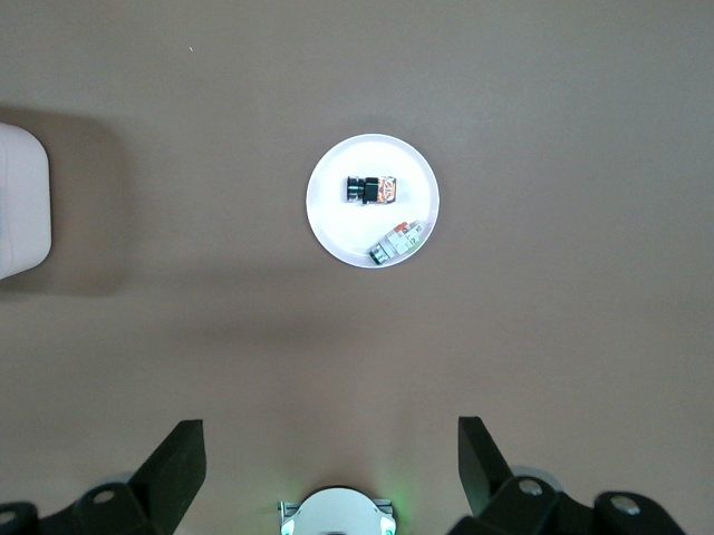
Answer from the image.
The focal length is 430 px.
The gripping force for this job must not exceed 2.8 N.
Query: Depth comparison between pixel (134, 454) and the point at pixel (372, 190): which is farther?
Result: pixel (134, 454)
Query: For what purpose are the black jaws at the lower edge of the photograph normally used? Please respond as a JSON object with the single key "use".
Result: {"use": "gripping and holding objects"}
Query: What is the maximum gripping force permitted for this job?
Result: 2.8 N
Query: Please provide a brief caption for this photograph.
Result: Two small items on a white disc
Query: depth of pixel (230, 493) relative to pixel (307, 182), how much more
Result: approximately 9.1 centimeters
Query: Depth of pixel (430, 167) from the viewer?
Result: approximately 59.4 centimeters
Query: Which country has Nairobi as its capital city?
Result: Nairobi is the capital city of Kenya.
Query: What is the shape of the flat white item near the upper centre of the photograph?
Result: Circular
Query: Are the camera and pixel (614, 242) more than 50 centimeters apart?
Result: yes
